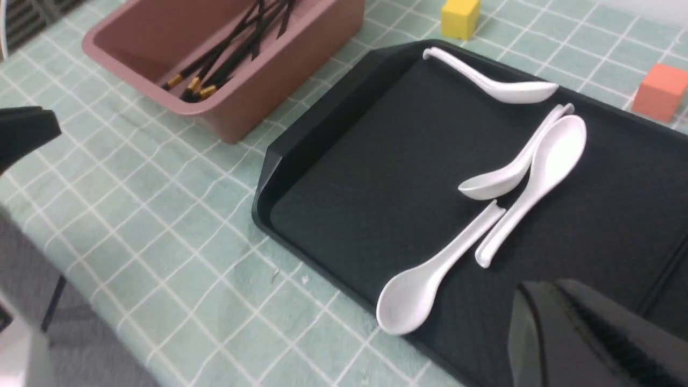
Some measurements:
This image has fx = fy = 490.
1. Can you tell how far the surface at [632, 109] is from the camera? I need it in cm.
The camera is 47.0 cm from the surface at [632, 109].
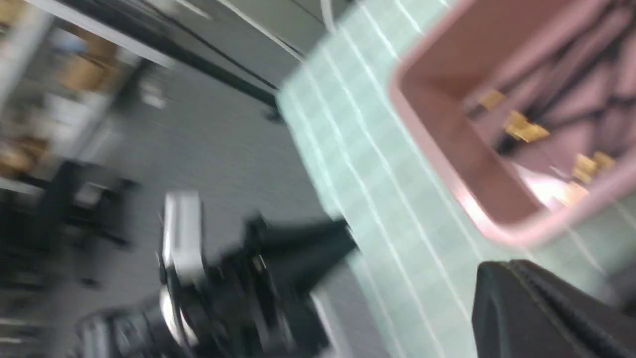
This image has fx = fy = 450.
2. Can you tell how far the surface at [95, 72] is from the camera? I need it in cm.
The camera is 308.0 cm from the surface at [95, 72].
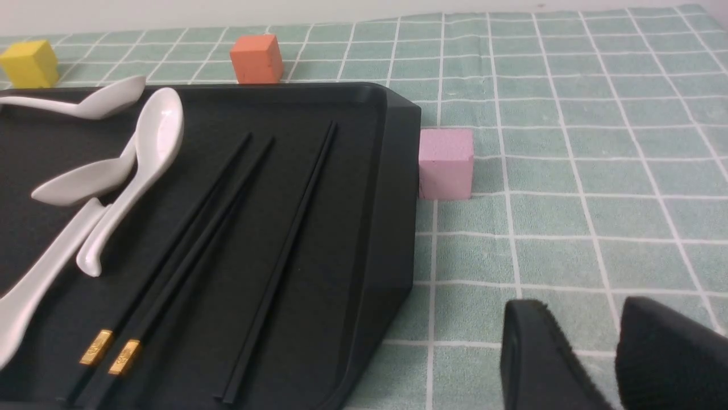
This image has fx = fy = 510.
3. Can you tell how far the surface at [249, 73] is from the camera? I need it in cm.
The camera is 46.1 cm from the surface at [249, 73].
